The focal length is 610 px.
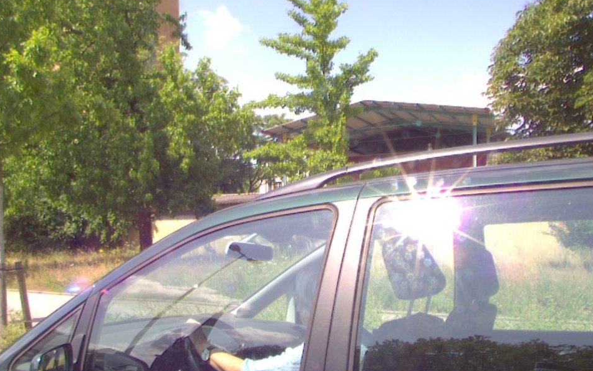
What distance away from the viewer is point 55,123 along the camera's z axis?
8.45 meters

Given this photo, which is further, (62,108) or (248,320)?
(62,108)

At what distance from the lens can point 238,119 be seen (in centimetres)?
1794

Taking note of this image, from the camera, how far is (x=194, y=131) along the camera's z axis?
65.5 ft

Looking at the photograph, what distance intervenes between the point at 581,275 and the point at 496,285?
0.64ft

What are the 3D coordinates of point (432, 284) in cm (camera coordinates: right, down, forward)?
(41, 29, 185)

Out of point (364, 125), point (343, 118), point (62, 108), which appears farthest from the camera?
point (364, 125)

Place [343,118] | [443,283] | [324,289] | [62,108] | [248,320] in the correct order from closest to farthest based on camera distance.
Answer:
[443,283]
[324,289]
[248,320]
[62,108]
[343,118]

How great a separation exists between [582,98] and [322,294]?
535 inches

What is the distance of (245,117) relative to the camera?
1788 centimetres

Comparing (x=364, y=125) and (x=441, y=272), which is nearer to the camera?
(x=441, y=272)

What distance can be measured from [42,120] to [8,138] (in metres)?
0.50

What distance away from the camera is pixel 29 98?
7153 mm

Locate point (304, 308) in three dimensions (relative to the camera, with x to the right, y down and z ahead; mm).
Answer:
(42, 655, 3360)

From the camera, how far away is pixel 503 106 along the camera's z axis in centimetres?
1393

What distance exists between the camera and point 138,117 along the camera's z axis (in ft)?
74.3

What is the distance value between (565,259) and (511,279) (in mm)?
130

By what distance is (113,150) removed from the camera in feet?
62.3

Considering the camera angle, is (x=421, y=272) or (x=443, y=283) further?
(x=421, y=272)

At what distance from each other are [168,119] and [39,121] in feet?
36.1

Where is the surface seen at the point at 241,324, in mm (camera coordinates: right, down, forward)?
(-314, 756, 3396)

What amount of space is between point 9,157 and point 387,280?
689 centimetres

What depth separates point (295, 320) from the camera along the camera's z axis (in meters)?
3.32
